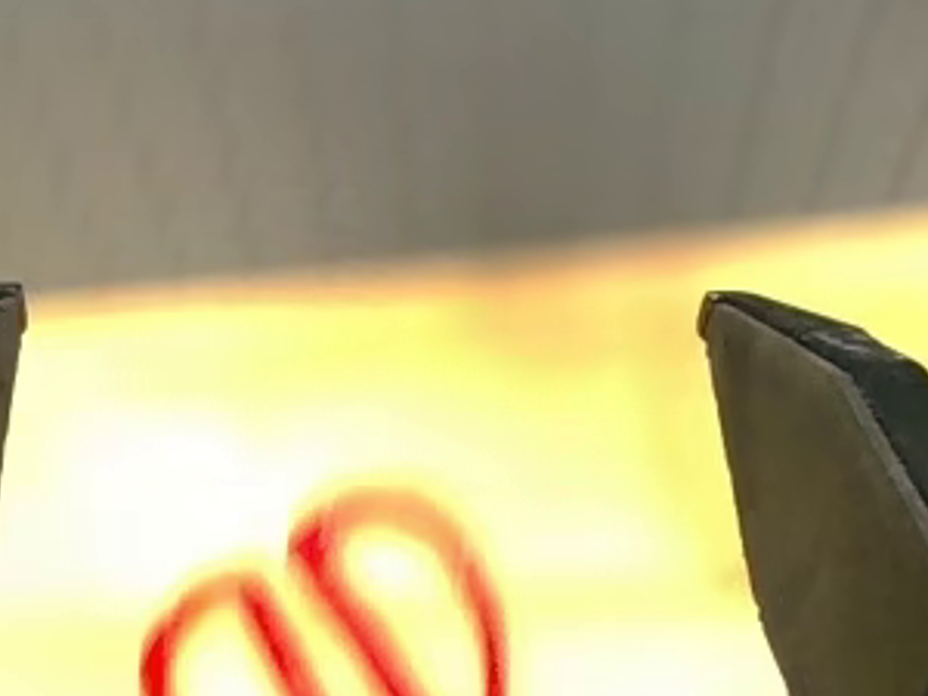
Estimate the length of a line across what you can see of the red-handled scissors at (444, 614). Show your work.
True size ≈ 3.9 cm
Edges: (364, 665), (490, 586)
Apparent size = √((490 − 364)² + (665 − 586)²) = 149 px
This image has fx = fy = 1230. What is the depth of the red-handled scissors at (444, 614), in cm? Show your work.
Distance = focal length × true size / apparent size = 1230 × 3.9 / 149 = 32.2 cm
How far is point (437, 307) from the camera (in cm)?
37.6
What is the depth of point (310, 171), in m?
0.34
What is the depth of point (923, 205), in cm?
35.6
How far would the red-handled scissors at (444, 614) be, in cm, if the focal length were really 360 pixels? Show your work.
Distance = focal length × true size / apparent size = 360 × 3.9 / 149 = 9.4 cm
